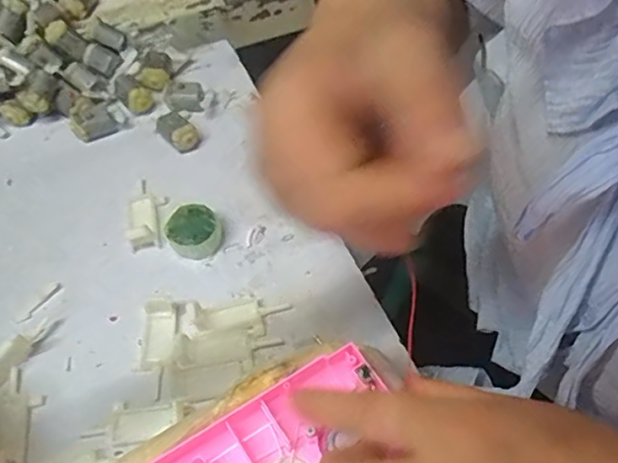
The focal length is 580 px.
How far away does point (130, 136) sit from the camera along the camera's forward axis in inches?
17.65

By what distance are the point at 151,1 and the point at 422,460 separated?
0.446 m

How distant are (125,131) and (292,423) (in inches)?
10.48

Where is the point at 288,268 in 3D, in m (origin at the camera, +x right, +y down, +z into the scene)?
(-0.011, 0.025, 0.371)

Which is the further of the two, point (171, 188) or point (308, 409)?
point (171, 188)

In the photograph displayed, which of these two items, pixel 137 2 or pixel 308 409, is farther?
pixel 137 2

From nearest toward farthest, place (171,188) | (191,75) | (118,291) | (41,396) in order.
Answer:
(41,396) < (118,291) < (171,188) < (191,75)

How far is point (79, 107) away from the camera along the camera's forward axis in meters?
0.445

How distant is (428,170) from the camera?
0.167m

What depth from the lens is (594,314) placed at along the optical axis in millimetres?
249

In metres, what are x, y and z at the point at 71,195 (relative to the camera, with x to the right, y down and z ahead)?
(-0.159, -0.021, 0.419)

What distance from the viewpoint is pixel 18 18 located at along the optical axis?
47.1 centimetres

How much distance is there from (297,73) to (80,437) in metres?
0.232

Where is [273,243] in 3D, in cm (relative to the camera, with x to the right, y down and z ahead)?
(-2.1, 1.0, 38.5)

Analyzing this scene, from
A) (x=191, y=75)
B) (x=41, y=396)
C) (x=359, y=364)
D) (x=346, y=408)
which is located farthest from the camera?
(x=191, y=75)

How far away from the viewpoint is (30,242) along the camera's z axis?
395mm

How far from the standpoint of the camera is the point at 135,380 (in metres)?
0.332

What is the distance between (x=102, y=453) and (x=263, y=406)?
0.093 m

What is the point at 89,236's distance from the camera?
395mm

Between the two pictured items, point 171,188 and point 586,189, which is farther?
point 171,188

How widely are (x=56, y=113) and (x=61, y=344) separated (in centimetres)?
19.0

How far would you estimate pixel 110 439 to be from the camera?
0.310 metres

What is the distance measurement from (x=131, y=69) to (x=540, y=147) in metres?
0.324
